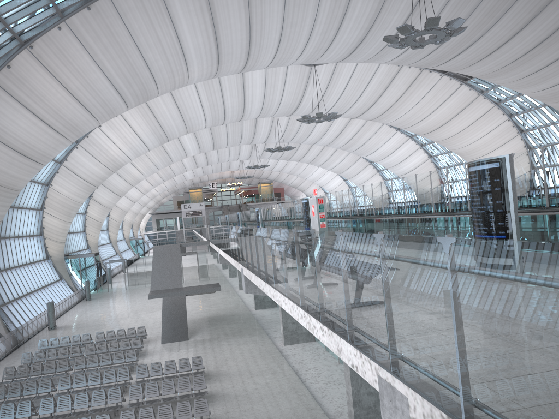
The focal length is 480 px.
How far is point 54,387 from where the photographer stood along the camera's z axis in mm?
18653

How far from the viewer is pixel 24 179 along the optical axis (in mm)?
28707

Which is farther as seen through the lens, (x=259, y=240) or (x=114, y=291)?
(x=114, y=291)

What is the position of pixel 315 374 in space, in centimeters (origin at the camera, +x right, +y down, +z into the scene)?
(140, 646, 1894)

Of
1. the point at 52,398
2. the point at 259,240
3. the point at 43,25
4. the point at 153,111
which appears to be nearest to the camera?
the point at 259,240

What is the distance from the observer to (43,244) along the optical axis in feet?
143

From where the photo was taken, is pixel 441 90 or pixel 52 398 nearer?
pixel 52 398

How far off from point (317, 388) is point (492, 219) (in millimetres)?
11630

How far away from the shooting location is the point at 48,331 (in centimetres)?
3179

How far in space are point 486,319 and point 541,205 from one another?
9.47m

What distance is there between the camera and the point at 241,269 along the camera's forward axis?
541 inches

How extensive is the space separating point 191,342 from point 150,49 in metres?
15.8

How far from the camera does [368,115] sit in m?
52.7

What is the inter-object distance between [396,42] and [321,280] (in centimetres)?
2133

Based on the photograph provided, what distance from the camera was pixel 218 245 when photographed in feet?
75.0

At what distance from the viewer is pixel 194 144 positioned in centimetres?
6353

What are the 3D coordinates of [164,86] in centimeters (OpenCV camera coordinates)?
(-724, -772, 3036)

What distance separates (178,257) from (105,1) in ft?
47.2

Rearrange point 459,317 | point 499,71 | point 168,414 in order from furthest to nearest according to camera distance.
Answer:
1. point 499,71
2. point 168,414
3. point 459,317

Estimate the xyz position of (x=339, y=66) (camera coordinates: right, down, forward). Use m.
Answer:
(5.46, -12.98, 43.86)

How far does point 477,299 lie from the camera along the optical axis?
96.6 inches

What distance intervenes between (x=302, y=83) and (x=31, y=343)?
101 feet

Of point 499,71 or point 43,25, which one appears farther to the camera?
point 499,71
